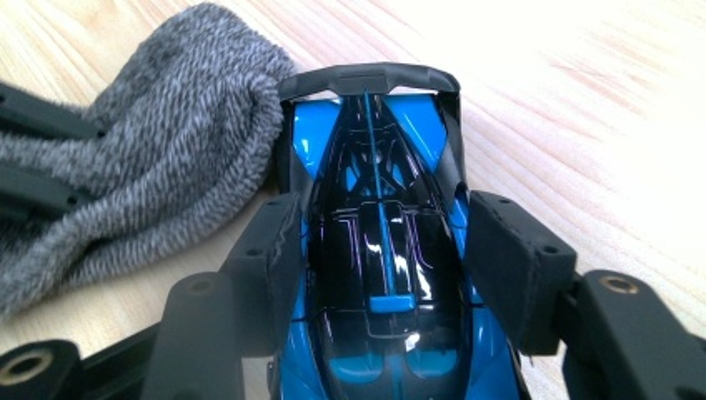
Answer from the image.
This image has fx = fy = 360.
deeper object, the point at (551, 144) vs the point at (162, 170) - The point at (551, 144).
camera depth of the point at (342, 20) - 0.20 m.
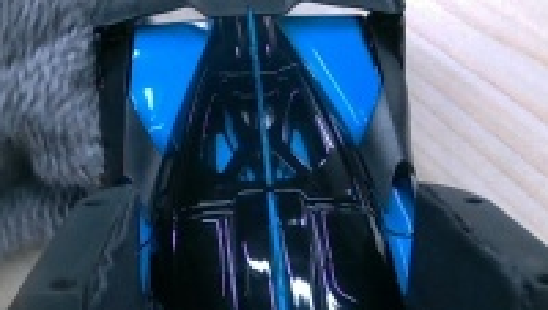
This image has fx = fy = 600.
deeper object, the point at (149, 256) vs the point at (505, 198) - The point at (505, 198).
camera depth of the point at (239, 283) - 0.08 m.
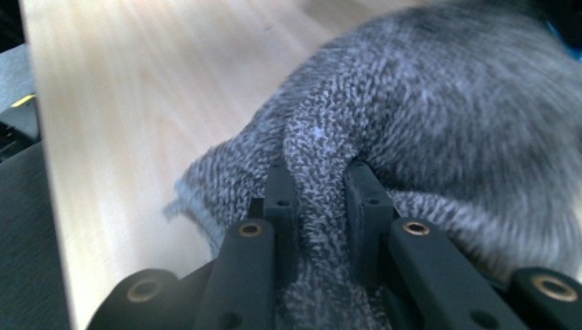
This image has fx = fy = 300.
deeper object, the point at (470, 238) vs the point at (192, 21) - The point at (192, 21).
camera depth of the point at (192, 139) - 0.16 m.
